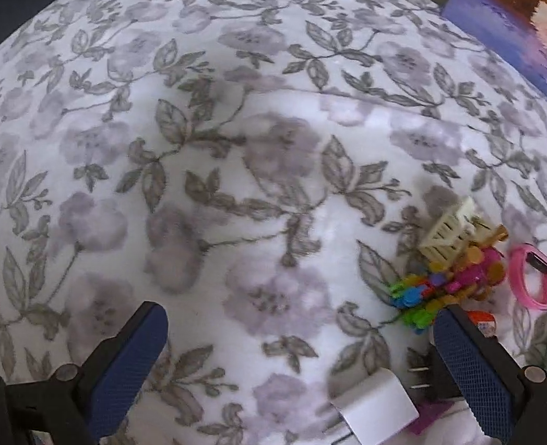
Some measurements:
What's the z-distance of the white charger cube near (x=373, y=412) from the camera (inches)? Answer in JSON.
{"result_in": 6.4}
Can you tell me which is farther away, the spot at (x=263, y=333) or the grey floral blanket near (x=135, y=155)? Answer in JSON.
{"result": "grey floral blanket near (x=135, y=155)"}
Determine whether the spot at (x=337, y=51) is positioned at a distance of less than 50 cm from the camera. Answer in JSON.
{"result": true}
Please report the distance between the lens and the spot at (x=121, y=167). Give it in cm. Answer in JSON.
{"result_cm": 23.9}
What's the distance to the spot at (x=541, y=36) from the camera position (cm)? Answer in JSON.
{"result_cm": 25.7}
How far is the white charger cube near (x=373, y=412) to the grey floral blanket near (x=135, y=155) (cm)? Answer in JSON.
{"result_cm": 25.5}
